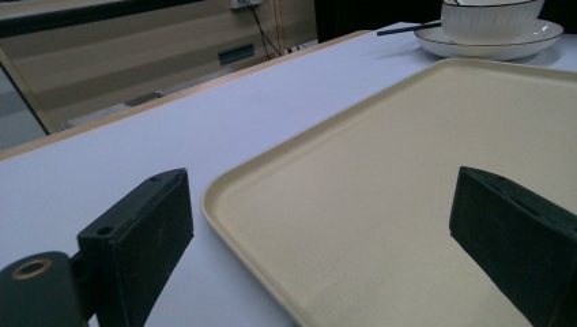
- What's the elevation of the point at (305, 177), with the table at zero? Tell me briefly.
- It's 0.0 cm up.
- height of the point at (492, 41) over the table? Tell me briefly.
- Its height is 2.7 cm.
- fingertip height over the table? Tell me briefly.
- I'd estimate 7.1 cm.
